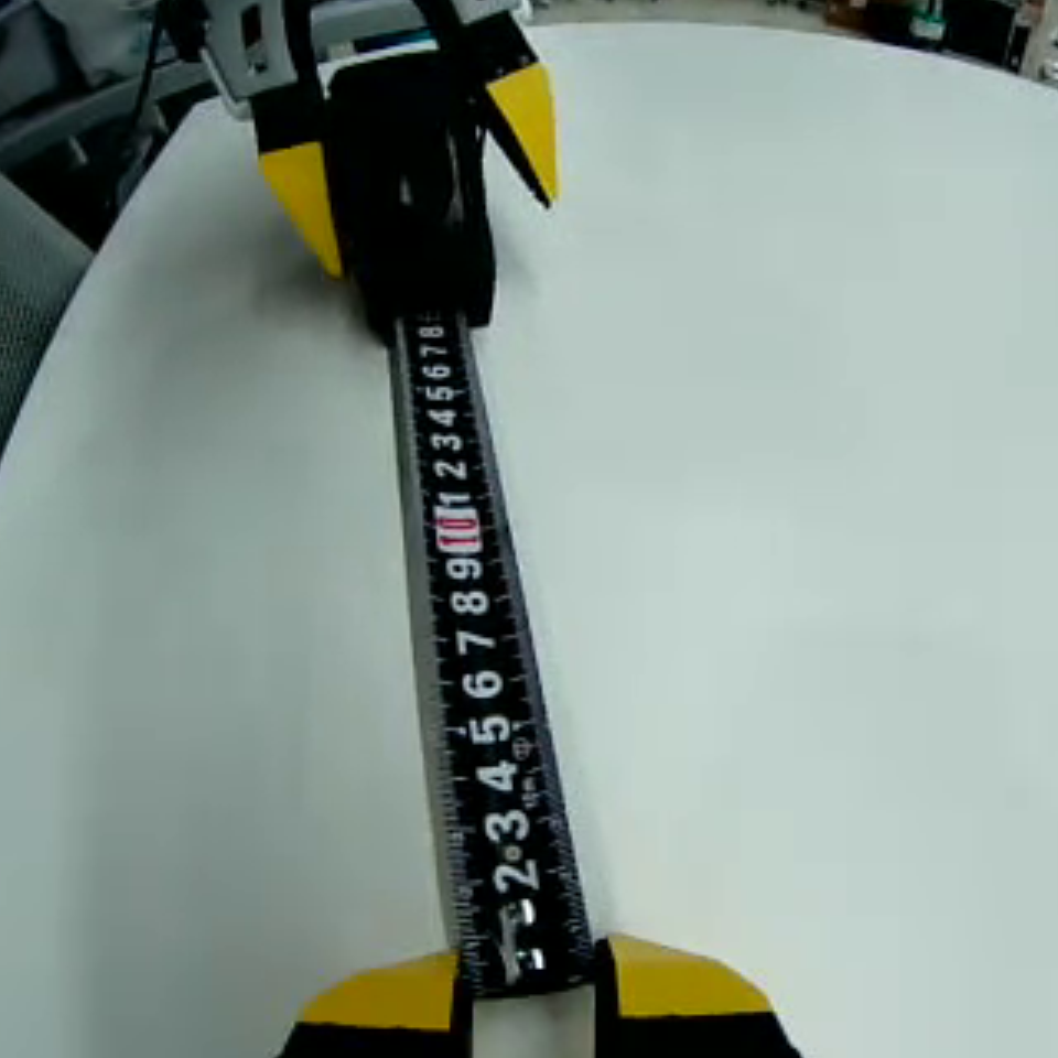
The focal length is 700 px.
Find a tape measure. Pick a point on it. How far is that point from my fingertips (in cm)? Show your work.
Where the fingertips would meet: at (563, 942), depth ~ 12.5 cm
Tape measure: at (524, 943), depth ~ 11.6 cm
Forward = object depth - fingertip depth = 11.6 - 12.5 = -0.9 cm
Right of the fingertips ~ -0.7 cm
Down from the fingertips ~ -0.4 cm
Distance = sqrt(forward**2 + right**2 + down**2) = sqrt((-0.9)**2 + (-0.7)**2 + (-0.4)**2) = 1.2 cm
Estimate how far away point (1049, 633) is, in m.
0.152
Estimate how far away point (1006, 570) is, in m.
0.162
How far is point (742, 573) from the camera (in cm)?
16.5
